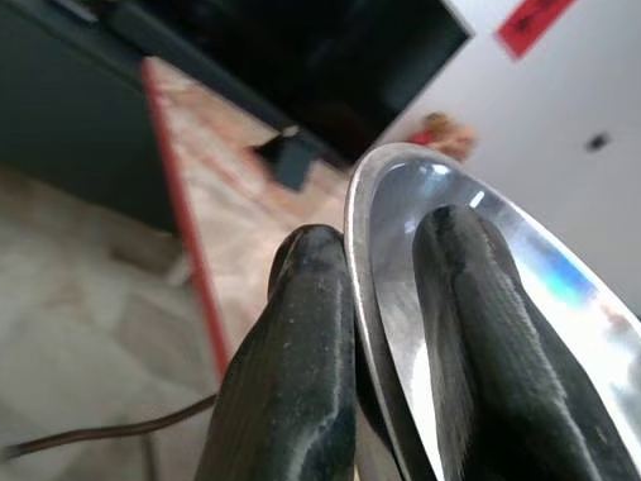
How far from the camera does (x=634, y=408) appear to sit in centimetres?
19.0

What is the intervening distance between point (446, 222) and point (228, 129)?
74.2 cm

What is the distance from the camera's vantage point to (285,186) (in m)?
0.762

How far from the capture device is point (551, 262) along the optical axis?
0.206 metres

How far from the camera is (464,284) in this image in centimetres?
7.2

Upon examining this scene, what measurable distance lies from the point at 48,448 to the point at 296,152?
71.8 cm

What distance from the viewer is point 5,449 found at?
0.923m

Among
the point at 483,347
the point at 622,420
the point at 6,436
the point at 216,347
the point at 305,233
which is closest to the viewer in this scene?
the point at 483,347

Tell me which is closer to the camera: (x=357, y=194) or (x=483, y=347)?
(x=483, y=347)

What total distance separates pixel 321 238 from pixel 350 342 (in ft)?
0.093

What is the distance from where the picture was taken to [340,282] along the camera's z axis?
7.5 cm

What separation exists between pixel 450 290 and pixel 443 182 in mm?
102

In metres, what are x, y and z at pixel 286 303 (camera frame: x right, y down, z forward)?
(-0.005, 0.008, 0.070)

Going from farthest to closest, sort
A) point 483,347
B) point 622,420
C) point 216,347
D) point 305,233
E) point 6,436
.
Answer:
point 6,436
point 216,347
point 622,420
point 305,233
point 483,347

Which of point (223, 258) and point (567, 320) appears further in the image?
point (223, 258)

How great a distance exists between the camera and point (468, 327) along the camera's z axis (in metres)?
0.065

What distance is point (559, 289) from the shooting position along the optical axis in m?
0.207

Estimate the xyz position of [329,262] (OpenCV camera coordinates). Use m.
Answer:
(0.001, 0.003, 0.080)

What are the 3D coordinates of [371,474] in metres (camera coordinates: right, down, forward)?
(0.007, 0.032, 0.071)

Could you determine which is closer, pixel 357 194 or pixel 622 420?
pixel 357 194

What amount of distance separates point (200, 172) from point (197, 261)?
7.28 inches

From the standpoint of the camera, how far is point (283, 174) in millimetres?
734
